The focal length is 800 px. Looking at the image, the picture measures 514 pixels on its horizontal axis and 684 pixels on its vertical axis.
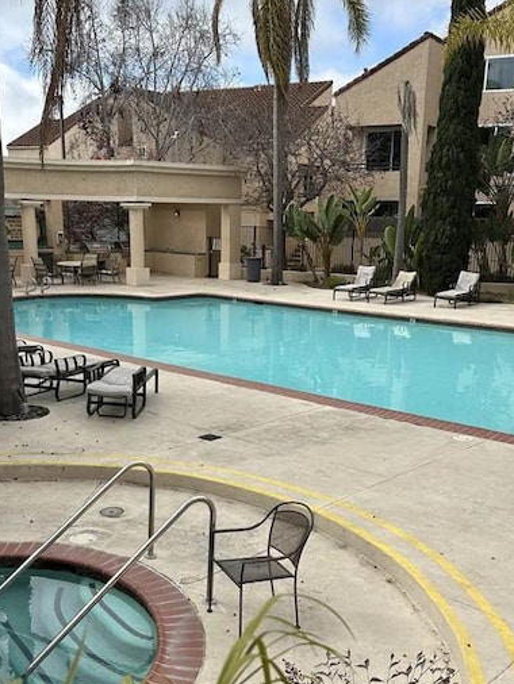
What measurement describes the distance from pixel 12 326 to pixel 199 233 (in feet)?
80.2

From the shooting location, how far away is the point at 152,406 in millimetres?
12781

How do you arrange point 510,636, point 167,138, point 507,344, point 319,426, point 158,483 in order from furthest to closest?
point 167,138
point 507,344
point 319,426
point 158,483
point 510,636

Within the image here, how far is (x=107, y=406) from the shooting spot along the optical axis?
12.4m

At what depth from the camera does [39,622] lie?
6.55 m

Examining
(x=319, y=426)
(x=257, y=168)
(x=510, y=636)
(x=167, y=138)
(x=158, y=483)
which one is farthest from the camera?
(x=167, y=138)

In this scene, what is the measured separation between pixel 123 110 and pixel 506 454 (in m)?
41.4

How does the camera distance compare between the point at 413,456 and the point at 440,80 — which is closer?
the point at 413,456

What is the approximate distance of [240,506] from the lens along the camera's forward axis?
8.73 metres

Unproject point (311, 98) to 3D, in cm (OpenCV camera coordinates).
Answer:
(267, -1194, 4118)

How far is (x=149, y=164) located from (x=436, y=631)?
1059 inches

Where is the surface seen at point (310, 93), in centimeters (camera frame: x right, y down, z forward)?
(266, -1238, 4201)

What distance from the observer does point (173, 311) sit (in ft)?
87.5

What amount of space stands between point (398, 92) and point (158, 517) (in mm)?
28501

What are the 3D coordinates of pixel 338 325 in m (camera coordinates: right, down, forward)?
(2.41, -0.46, 23.84)

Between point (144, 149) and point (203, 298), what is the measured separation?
68.6 ft

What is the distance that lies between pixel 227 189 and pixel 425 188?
27.5 ft

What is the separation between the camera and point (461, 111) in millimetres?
28241

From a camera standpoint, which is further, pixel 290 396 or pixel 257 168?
pixel 257 168

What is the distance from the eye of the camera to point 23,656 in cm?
608

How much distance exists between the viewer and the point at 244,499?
8806 mm

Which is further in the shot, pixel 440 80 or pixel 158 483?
pixel 440 80

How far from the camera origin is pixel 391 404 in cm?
1486
